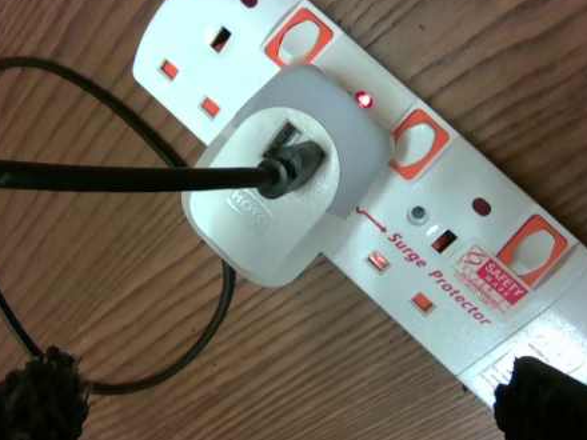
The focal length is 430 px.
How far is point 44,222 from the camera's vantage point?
0.24 metres

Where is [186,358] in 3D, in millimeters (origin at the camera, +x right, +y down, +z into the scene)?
(-57, 74, 232)

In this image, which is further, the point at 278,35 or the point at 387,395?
the point at 387,395

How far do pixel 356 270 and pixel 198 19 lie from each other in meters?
0.11

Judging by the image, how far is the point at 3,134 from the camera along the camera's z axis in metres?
0.23

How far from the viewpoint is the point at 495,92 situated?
0.16 meters

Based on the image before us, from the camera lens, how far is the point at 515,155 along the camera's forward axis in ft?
0.54

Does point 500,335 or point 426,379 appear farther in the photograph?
point 426,379

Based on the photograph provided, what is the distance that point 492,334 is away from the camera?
0.15 meters

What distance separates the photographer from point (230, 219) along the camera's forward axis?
139 mm

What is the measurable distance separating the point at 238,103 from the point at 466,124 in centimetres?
8.8

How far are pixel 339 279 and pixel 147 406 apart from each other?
0.471ft

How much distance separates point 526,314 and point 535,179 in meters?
0.05

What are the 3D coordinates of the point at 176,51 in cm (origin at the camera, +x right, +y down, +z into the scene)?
(-4.5, -6.5, 16.6)

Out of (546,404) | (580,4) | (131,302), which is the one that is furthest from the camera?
(131,302)

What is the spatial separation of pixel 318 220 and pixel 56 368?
2.91 inches

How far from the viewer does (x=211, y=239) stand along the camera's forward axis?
0.14 m

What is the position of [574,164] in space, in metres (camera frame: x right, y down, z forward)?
(0.104, -0.021, 0.158)

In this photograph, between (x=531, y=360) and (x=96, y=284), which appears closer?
(x=531, y=360)

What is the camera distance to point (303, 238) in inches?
5.15

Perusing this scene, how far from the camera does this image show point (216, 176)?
0.308 feet

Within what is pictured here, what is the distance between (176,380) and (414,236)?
16.4 cm

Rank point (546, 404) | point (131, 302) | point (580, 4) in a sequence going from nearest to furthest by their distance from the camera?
point (546, 404), point (580, 4), point (131, 302)
